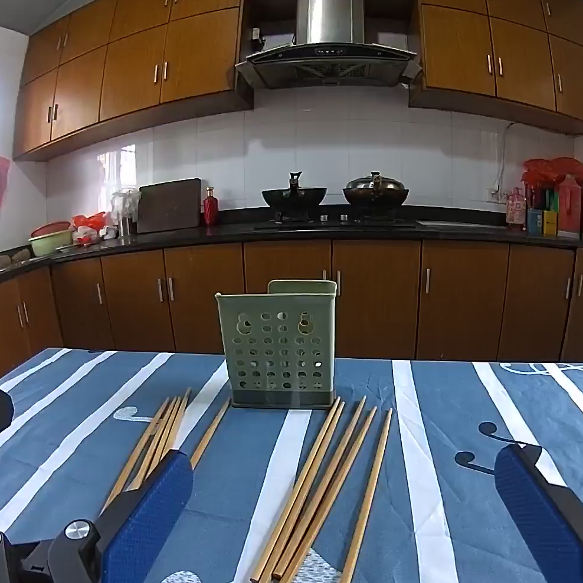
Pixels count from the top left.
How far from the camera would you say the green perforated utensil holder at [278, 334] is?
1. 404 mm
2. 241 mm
1

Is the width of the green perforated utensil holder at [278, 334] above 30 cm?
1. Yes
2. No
2

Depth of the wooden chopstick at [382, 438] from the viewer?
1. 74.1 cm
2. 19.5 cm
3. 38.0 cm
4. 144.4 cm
3

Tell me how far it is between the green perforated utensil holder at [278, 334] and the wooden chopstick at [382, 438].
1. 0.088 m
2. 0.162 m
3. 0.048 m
2

